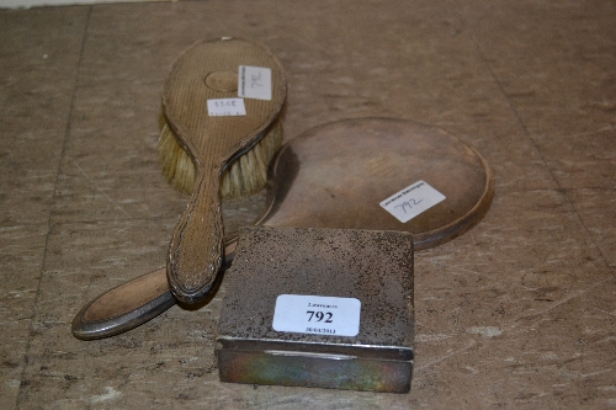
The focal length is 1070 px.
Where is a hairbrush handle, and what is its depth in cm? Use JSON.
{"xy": [197, 240], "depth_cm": 61.8}
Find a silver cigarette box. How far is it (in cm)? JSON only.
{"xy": [318, 310], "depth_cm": 58.4}
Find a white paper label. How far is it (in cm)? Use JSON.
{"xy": [317, 315], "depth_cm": 58.2}
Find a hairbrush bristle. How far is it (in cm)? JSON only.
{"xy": [234, 172], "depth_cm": 73.1}
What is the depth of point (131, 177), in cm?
76.9
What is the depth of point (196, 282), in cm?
59.3
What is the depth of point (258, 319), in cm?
58.3
